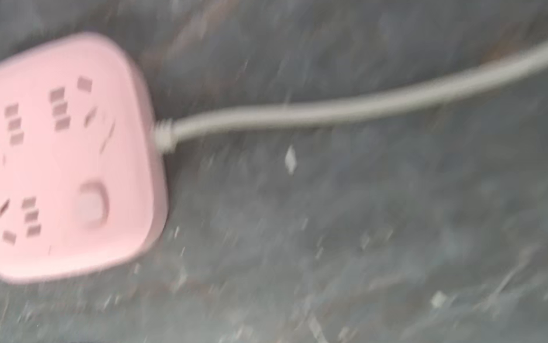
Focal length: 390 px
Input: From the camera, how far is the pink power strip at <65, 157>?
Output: 16.2 cm
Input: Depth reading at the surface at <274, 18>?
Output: 19.7 cm
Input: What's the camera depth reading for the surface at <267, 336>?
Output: 18.8 cm
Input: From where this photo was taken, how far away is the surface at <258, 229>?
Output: 19.1 cm
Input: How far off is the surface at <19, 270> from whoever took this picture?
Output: 15.8 cm
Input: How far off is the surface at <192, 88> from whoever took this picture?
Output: 19.5 cm
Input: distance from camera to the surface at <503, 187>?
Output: 19.4 cm
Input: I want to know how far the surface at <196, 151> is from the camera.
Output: 19.3 cm
